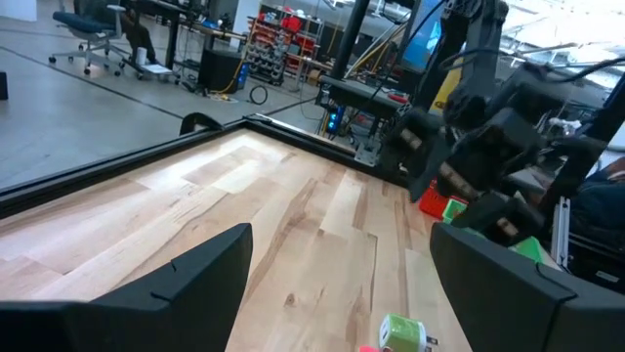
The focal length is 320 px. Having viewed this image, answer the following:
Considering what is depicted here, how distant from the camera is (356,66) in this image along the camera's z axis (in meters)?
1.27

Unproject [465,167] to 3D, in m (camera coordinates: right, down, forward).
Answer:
(0.167, -0.013, 0.351)

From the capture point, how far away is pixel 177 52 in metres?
4.50

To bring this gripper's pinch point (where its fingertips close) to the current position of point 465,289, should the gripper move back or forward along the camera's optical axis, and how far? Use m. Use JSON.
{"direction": "back", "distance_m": 0.024}

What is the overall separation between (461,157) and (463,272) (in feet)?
0.97

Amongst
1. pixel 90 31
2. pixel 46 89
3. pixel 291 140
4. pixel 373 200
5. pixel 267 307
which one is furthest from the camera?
pixel 90 31

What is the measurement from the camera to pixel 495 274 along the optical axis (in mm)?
74

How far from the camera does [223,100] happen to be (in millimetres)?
4226

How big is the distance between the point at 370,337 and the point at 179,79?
4.53m

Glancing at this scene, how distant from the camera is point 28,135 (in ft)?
6.66

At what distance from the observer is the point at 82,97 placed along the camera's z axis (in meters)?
2.87

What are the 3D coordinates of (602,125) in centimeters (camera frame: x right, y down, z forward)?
(57.2, -10.6, 62.4)

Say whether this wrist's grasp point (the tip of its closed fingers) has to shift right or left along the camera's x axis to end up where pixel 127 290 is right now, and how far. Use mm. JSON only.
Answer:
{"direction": "left", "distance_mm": 47}

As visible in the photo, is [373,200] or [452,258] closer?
[452,258]

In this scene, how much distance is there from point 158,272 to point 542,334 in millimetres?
80

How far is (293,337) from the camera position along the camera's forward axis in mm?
272

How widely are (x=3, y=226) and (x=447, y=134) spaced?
445 millimetres

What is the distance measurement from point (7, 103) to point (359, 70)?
2.70 m

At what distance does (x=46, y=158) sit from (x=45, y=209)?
203.6cm

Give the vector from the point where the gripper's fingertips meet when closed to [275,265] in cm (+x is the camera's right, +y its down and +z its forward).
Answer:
(-5.4, 7.7, 24.3)

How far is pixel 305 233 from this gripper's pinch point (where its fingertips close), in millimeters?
330

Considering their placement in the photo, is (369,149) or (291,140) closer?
(291,140)

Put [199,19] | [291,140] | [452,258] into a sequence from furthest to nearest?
[199,19] > [291,140] > [452,258]

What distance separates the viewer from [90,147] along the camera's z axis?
2138 millimetres

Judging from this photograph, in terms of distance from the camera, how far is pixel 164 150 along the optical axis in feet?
1.65

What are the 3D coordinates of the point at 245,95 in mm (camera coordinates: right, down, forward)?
(-981, -1176, 4448)

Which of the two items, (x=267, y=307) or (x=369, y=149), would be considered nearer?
(x=267, y=307)
